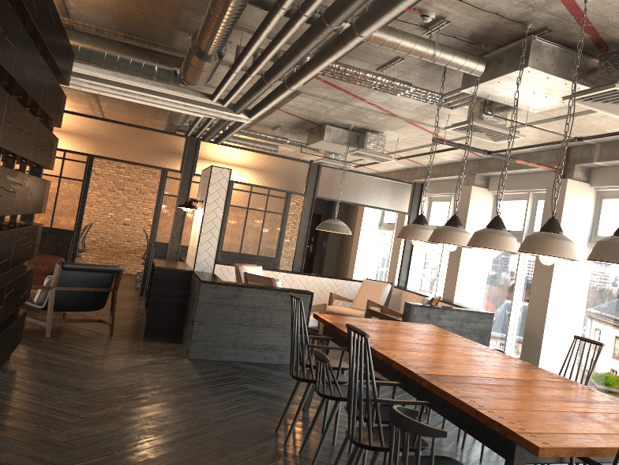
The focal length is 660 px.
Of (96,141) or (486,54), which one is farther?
(96,141)

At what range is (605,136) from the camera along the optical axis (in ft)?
17.9

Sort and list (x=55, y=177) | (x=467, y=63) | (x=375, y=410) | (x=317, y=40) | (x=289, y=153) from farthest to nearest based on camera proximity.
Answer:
(x=289, y=153) > (x=55, y=177) > (x=467, y=63) > (x=317, y=40) > (x=375, y=410)

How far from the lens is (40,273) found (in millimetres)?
10445

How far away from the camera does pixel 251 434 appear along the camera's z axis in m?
4.98

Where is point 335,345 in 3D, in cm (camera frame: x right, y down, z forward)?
(38, 157, 937)

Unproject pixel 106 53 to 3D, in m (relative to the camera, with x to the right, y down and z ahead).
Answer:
(-1.83, -1.68, 7.00)

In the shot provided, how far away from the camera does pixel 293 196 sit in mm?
16771

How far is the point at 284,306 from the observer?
7.65m

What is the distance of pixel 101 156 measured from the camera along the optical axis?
1124 cm

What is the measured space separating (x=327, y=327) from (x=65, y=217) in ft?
25.1

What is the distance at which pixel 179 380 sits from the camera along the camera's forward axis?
6434mm

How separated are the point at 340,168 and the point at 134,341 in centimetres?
515

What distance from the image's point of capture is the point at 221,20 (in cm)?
474

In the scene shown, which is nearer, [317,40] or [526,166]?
[317,40]

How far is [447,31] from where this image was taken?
476cm

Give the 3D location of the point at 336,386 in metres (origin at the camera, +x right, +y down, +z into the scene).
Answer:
(0.18, 0.99, 4.33)

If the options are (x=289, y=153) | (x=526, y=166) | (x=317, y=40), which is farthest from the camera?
(x=289, y=153)

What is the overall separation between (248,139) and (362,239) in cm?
456

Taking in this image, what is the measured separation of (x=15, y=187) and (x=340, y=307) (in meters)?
5.99

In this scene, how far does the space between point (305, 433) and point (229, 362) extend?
250cm

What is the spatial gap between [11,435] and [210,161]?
24.2ft

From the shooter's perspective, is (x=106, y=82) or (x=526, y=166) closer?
(x=106, y=82)
